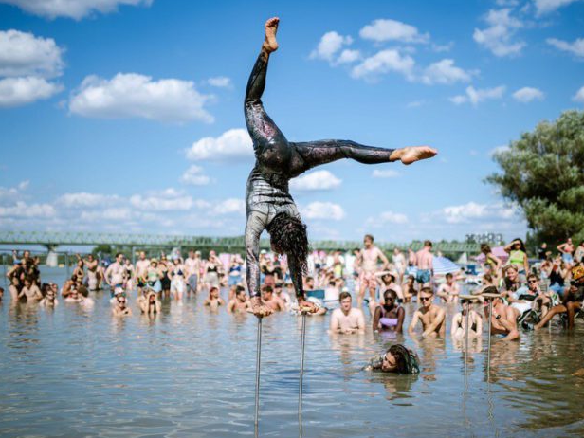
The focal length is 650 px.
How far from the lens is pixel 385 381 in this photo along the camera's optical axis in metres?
8.74

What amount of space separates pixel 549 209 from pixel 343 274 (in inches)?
700

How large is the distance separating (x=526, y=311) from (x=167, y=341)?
8179 millimetres

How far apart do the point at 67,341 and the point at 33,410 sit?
20.4 ft

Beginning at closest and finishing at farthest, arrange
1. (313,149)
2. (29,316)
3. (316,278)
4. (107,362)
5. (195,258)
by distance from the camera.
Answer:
(313,149) → (107,362) → (29,316) → (195,258) → (316,278)

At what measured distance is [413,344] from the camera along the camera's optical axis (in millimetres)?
12527

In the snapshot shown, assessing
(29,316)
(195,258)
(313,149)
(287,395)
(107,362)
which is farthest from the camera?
(195,258)

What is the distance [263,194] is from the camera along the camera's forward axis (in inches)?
233

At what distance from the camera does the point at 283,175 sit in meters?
5.89

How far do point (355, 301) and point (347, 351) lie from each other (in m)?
14.0

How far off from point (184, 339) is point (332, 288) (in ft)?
29.7

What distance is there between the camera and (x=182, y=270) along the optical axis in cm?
3019

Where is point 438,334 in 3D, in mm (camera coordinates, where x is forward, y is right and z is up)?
(13853, 3144, -2472)

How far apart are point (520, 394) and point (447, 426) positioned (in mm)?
1847

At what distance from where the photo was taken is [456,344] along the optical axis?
12577 millimetres

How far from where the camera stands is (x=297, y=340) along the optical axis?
13.5 meters

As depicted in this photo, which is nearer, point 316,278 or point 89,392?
point 89,392

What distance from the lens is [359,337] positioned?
540 inches

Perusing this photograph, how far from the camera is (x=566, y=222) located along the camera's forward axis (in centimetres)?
4516

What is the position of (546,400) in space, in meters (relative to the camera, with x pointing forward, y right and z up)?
(7.34, 2.91, -2.08)

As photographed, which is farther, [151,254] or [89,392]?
[151,254]

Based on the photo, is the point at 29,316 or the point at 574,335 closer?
the point at 574,335

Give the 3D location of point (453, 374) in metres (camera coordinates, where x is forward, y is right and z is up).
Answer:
(9.07, 2.27, -2.19)
